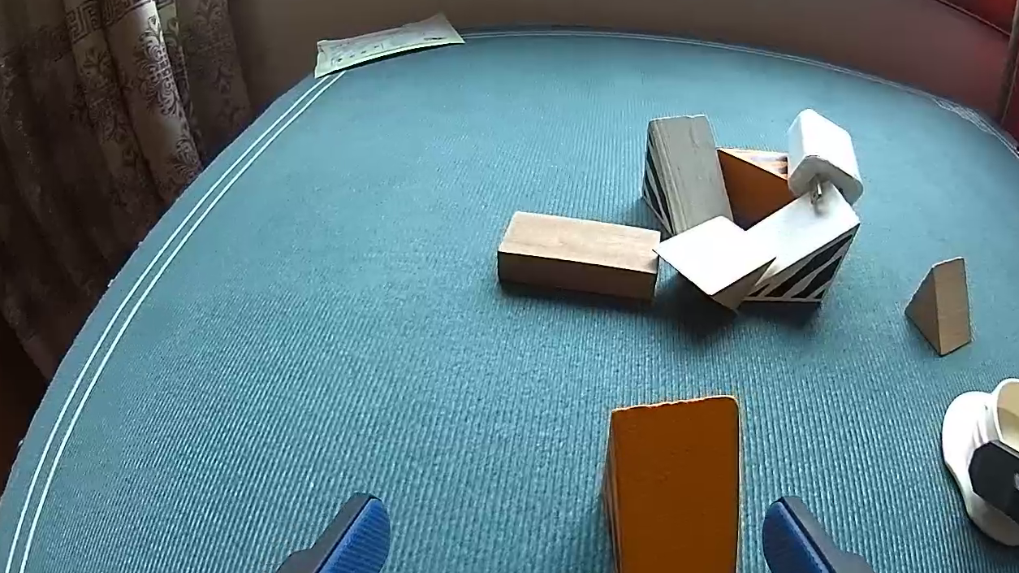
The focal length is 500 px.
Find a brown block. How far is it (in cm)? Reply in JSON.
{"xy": [543, 249], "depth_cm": 18.1}
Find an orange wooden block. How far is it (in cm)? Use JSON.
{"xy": [670, 495], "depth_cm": 10.9}
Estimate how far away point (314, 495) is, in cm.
13.2
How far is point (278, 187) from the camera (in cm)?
24.4
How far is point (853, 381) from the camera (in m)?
0.163
